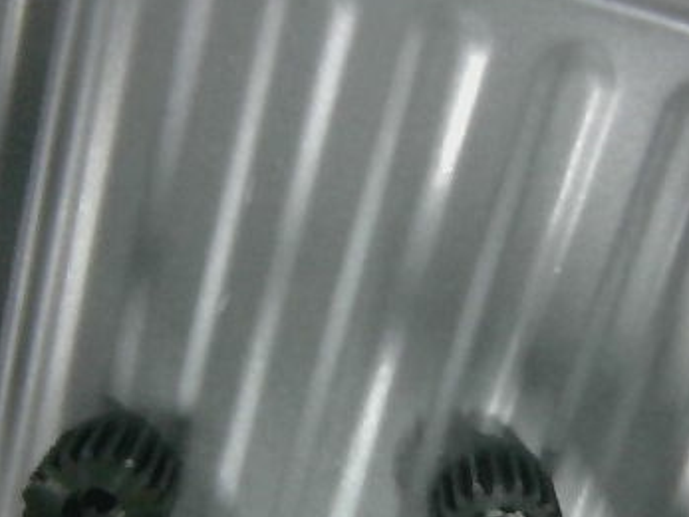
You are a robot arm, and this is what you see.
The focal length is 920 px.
Operator: So how far away from us is the ribbed metal tray at 390,58 in this picture? Roughly is fine. If something is missing from the image, reply "unknown".
Robot: The depth is 14cm.
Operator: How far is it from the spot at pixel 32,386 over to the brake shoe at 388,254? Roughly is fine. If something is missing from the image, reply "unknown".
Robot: unknown
Operator: Does the spot at pixel 100,235 sit beyond the 30cm mark from the camera?
Robot: No
